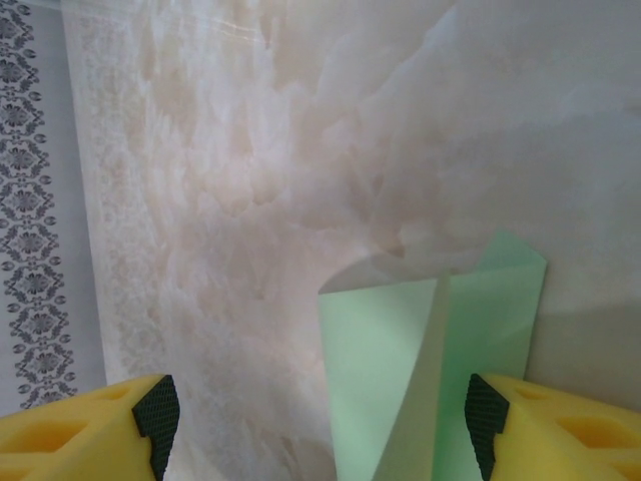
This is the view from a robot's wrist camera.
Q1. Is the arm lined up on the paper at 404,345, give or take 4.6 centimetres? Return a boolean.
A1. True

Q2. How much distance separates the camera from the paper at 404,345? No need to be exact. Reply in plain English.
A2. 12 centimetres from the camera.

